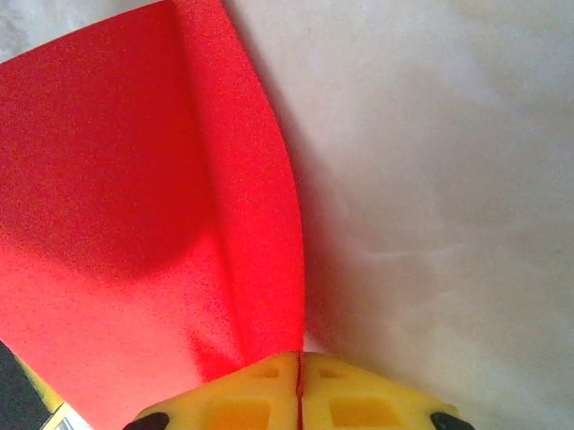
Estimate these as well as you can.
Estimate depth: pixel (567, 220).
5.0 centimetres

Determine whether pixel (278, 216) is located at a distance greater than 20 centimetres from the camera. Yes or no?
No

Which would the camera see as farther away: pixel (253, 427) or pixel (142, 48)?
Pixel (142, 48)

What's the spatial distance between pixel (20, 77) and pixel (142, 48)?
2.7 centimetres

Is pixel (20, 77) in excess of 6 centimetres from the lens? Yes or no?
Yes

How far back from the lens is pixel (216, 118)?
9.2 centimetres

At what distance from the camera does pixel (439, 238) appear?
6.4 centimetres

Could you work out the distance between pixel (439, 238) and pixel (278, 216)?
3.4 centimetres

